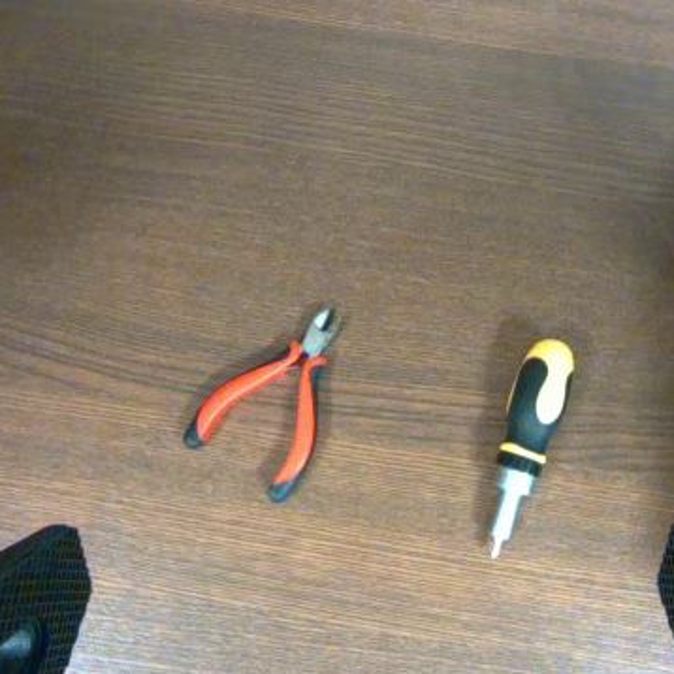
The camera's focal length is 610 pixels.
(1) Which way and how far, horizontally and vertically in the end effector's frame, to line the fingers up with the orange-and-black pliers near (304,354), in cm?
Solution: Left: 4.1 cm, then down: 8.8 cm.
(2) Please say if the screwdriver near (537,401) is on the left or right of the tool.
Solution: Right.
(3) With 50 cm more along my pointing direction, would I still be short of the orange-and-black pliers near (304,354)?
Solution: No.
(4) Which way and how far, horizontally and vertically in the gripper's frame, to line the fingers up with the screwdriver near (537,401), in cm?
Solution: Right: 8.5 cm, then down: 9.8 cm.
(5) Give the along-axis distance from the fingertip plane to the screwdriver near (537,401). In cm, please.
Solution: 20.3 cm.
